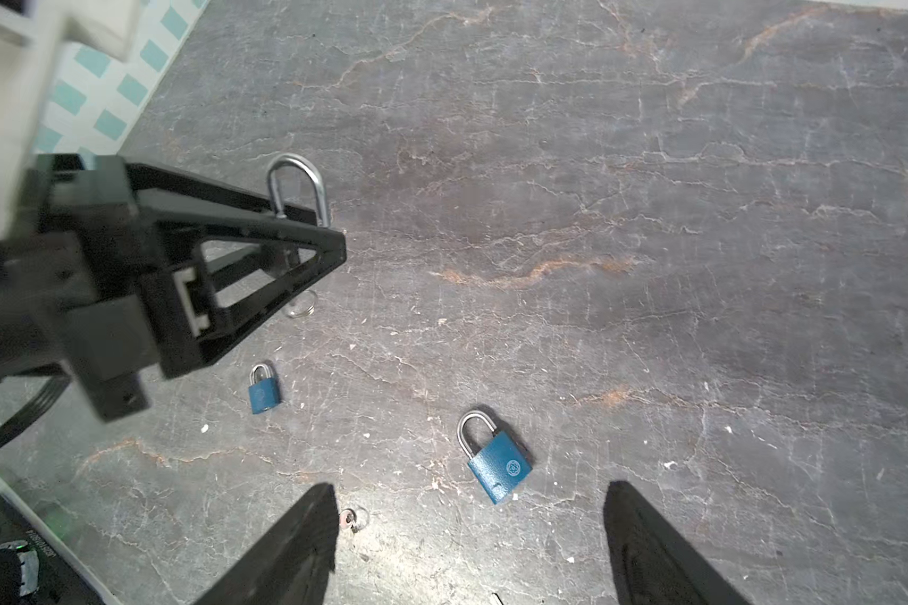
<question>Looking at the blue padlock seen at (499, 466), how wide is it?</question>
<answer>4cm</answer>
